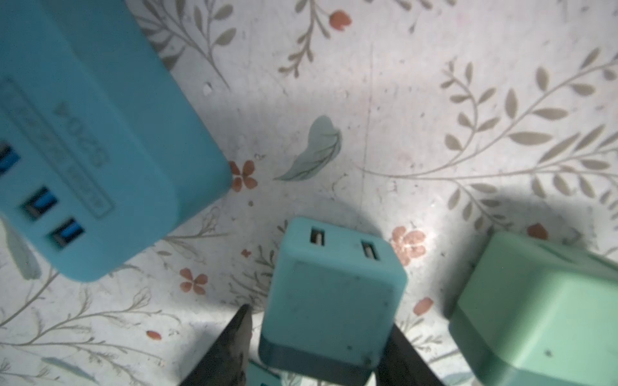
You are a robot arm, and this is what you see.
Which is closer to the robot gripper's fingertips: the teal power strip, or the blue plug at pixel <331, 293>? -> The blue plug.
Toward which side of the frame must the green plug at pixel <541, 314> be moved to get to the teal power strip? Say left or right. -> Left.
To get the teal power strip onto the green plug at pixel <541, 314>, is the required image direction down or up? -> Down.
